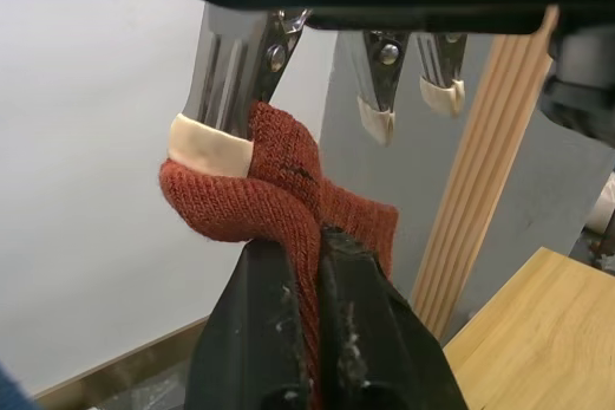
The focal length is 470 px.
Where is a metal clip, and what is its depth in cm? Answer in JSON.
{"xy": [246, 47], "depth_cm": 8.6}
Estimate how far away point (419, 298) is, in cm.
46.2
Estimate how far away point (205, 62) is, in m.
0.088
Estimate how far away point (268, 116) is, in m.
0.092
